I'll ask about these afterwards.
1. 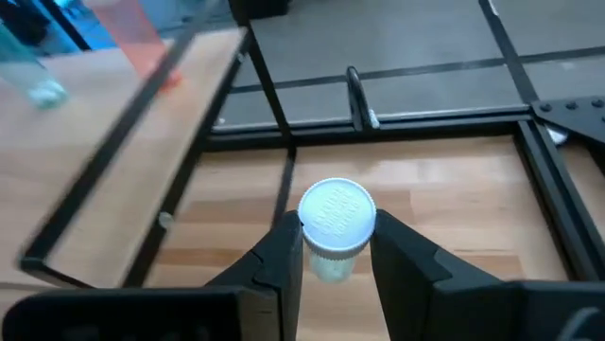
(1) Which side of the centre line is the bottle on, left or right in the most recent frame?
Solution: left
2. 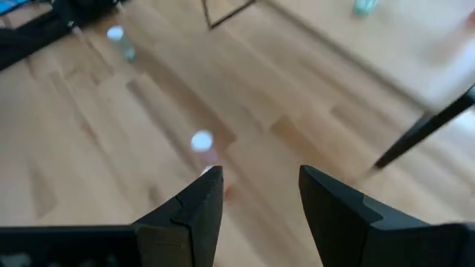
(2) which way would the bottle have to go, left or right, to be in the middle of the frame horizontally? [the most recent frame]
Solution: right
